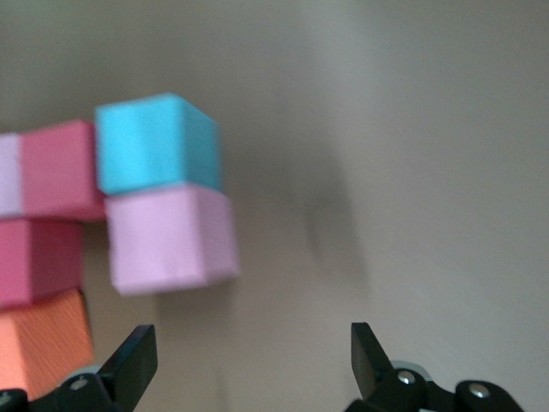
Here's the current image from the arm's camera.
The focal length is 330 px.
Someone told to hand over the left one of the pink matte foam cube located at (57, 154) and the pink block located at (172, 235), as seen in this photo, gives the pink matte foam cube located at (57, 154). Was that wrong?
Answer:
no
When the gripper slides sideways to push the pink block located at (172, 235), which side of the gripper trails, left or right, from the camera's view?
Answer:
right
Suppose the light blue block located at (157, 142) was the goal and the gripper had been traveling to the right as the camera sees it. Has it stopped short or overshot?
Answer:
overshot
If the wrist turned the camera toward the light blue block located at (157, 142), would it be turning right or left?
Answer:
left
